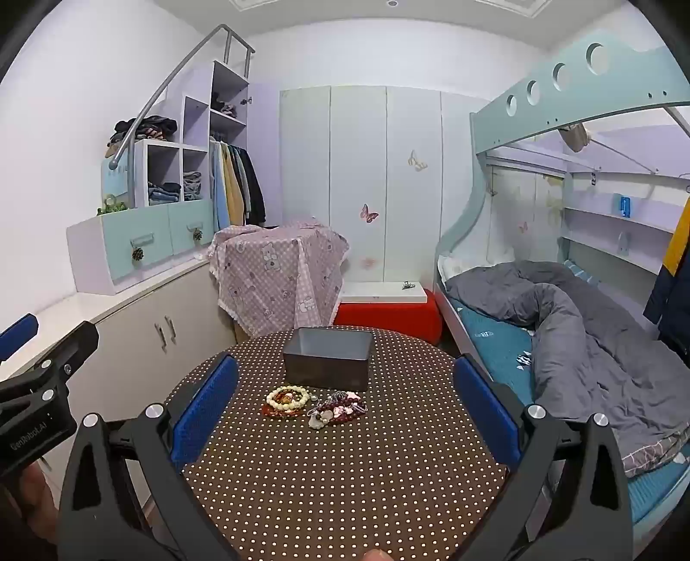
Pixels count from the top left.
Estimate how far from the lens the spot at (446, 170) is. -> 1.65m
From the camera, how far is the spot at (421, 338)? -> 1.66m
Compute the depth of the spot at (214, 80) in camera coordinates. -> 1.23m
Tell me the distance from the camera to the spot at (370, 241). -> 1.87m
